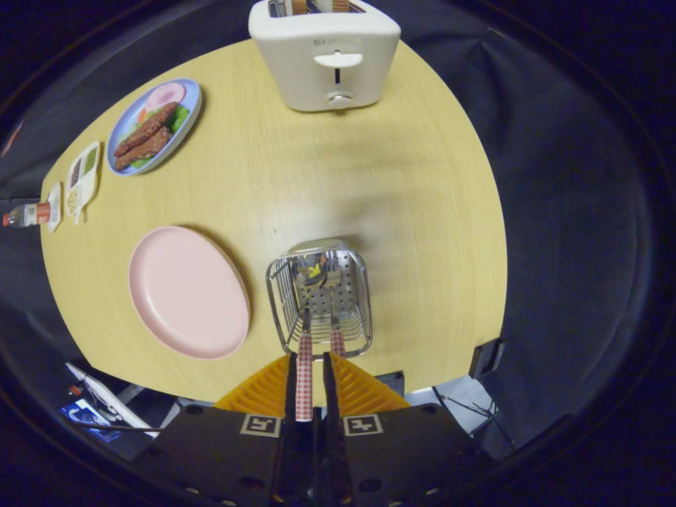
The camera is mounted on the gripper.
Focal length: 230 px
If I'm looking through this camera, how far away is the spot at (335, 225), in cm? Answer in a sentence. The spot at (335, 225) has a depth from the camera of 25.4 centimetres.
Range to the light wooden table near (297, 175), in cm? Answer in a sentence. The camera is separated from the light wooden table near (297, 175) by 24.5 centimetres.
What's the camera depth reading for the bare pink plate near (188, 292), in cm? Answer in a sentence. The distance from the camera to the bare pink plate near (188, 292) comes out to 24.9 centimetres.
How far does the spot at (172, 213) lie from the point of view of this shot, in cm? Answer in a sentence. The spot at (172, 213) sits 24.1 centimetres from the camera.
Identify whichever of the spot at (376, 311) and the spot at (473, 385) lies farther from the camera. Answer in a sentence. Between the spot at (376, 311) and the spot at (473, 385), the object deeper in the scene is the spot at (473, 385).
